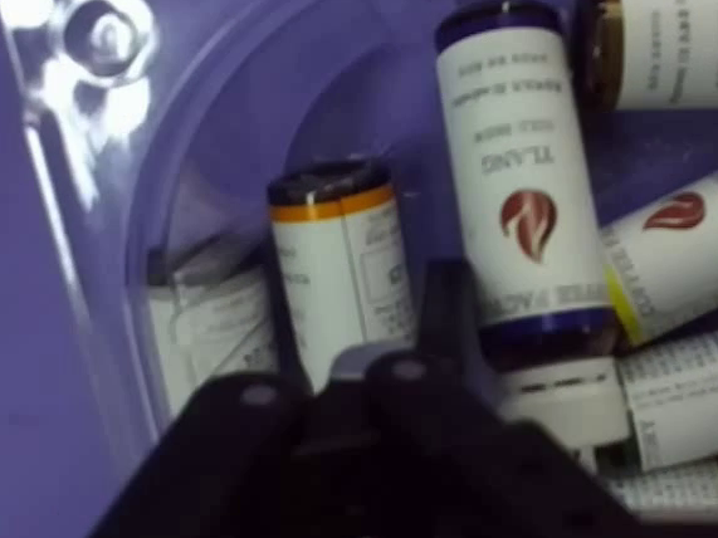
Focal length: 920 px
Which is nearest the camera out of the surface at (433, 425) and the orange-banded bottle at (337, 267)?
surface at (433, 425)
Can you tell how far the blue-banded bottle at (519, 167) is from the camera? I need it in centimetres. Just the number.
15.3
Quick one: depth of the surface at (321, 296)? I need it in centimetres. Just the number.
16.9
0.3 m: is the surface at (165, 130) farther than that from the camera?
no
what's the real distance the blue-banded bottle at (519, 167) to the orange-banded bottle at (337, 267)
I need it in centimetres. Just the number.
3.7
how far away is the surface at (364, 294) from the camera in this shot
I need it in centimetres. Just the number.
16.8
